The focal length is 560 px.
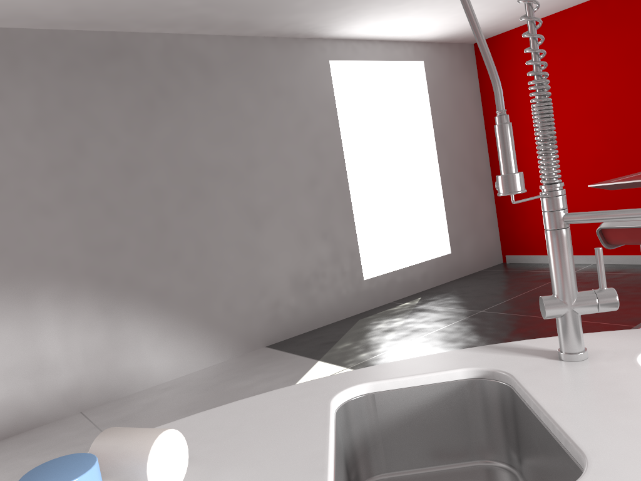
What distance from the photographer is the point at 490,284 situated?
564 cm

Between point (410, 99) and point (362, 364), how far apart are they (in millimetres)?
3443

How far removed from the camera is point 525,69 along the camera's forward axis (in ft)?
19.7

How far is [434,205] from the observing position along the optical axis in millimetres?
6202

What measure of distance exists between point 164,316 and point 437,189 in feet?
11.0

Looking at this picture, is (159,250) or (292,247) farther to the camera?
(292,247)

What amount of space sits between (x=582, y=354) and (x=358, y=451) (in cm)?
43

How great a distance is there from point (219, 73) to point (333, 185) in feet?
4.70

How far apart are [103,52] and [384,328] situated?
3023 millimetres

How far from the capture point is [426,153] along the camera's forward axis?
6.15 meters

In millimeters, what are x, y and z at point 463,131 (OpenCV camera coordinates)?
(1626, -1235, 6311)

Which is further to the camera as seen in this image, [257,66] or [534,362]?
[257,66]

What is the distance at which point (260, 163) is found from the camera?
15.5ft

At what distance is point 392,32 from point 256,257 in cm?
256

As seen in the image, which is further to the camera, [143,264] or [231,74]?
[231,74]

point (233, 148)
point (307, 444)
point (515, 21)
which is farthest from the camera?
point (515, 21)

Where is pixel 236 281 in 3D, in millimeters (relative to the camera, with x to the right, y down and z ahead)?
(-690, 336, 4553)

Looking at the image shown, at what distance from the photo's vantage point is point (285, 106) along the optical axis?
4.87m

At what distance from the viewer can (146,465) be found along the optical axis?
0.67m

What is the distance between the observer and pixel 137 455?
678 millimetres

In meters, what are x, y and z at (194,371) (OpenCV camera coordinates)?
(-0.98, 1.02, 4.32)

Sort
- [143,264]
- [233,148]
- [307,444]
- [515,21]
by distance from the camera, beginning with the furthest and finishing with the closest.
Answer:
[515,21], [233,148], [143,264], [307,444]

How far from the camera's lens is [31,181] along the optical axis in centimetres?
367
